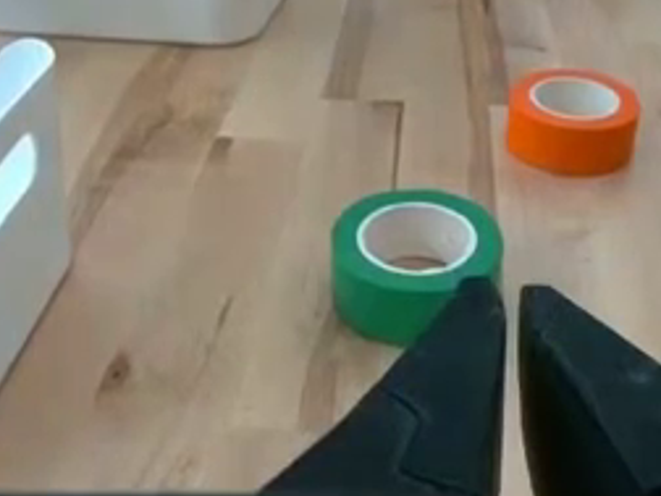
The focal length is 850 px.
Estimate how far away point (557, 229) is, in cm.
35.3
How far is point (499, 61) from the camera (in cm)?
49.1
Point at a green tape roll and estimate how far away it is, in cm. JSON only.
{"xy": [415, 227], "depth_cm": 31.9}
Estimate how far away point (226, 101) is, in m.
0.439
